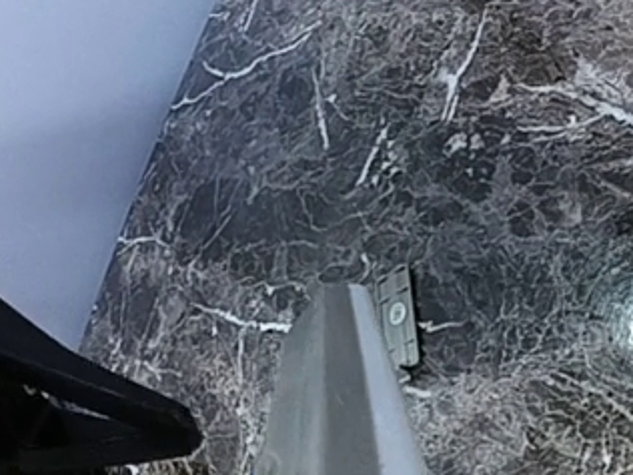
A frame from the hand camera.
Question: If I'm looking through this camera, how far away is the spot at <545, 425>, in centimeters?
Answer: 25.5 cm

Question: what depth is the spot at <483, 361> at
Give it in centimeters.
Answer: 29.3 cm

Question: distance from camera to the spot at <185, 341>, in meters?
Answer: 0.537 m

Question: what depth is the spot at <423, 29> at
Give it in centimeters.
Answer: 41.1 cm

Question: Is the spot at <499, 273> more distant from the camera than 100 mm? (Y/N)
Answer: Y

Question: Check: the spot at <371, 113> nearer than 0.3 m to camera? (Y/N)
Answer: N

